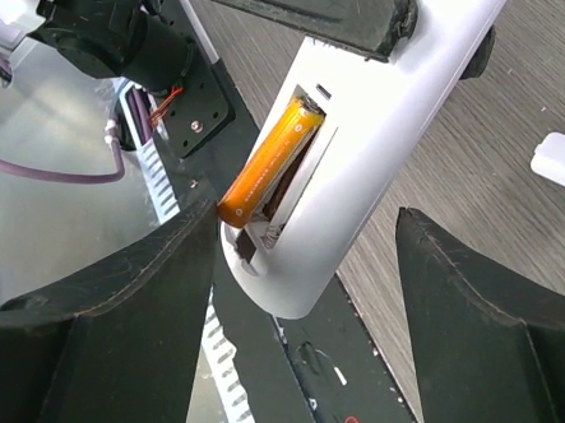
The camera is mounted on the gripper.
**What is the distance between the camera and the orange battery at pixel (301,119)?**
From the lens, the orange battery at pixel (301,119) is about 131 mm away.

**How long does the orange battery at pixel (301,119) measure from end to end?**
Physically, the orange battery at pixel (301,119) is about 41 mm in length.

